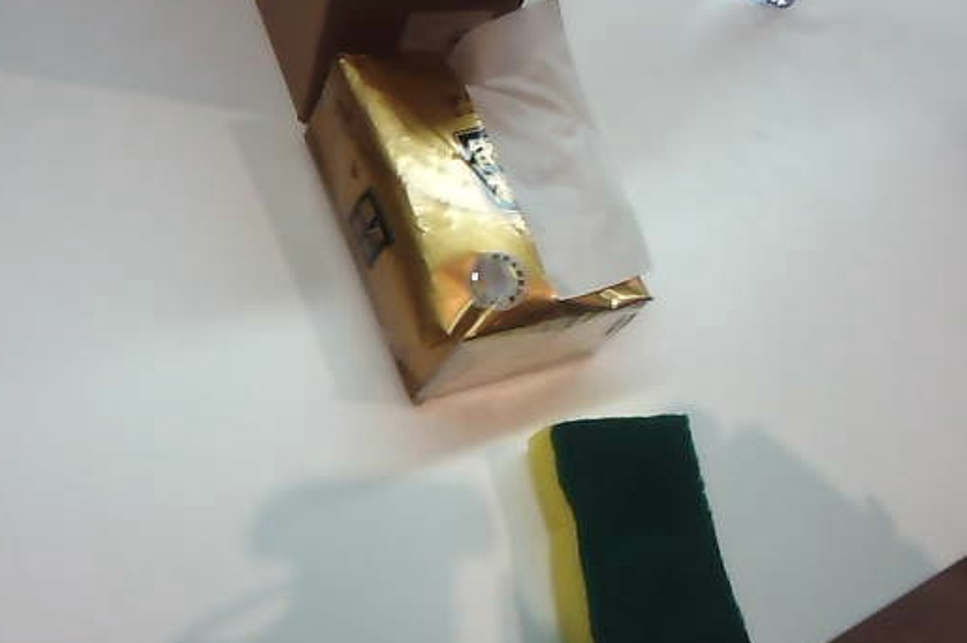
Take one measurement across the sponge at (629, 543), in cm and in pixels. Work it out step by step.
Real size ≈ 7.0 cm
Edge pixels: (552, 561), (712, 525)
Apparent size = √((712 − 552)² + (561 − 525)²) = 164 px
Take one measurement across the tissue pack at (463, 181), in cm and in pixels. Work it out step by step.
Real size ≈ 14.1 cm
Edge pixels: (412, 54), (537, 366)
Apparent size = √((537 − 412)² + (366 − 54)²) = 336 px
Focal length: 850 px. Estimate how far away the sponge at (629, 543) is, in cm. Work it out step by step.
Distance from the camera = focal length × real size ÷ apparent size = 850 × 7.0 ÷ 164 = 36.3 cm
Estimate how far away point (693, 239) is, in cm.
46.3
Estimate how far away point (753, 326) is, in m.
0.455
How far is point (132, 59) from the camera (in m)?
0.372
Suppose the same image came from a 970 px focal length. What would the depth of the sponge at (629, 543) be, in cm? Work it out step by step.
Distance from the camera = focal length × real size ÷ apparent size = 970 × 7.0 ÷ 164 = 41.4 cm
